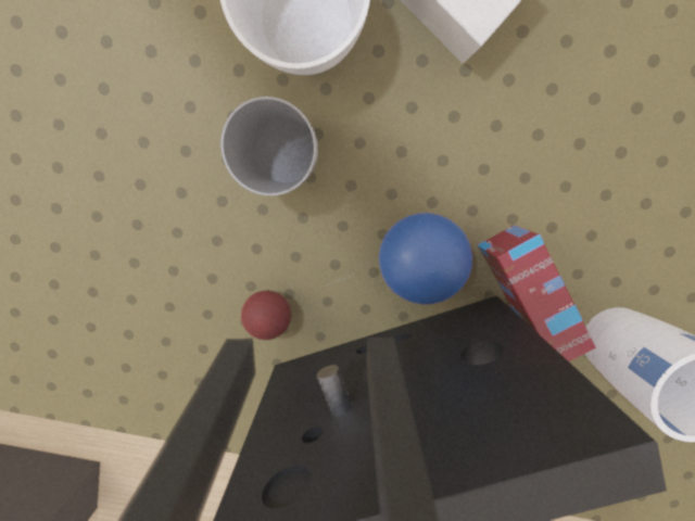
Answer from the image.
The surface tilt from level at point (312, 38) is 0°.
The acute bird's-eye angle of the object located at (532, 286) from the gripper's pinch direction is 59°.
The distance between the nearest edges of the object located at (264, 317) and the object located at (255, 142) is 8.1 cm.
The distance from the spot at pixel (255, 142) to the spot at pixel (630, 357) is 31.1 cm.
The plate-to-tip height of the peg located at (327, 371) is 2.7 cm.
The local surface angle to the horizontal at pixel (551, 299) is 0°.
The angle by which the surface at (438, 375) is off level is 90°.
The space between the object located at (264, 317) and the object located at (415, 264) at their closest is 7.9 cm.
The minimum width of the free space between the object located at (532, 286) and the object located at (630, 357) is 1.4 cm.
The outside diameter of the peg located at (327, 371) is 1.4 cm.
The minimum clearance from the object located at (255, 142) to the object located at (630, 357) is 25.4 cm.
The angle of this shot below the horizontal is 76°.
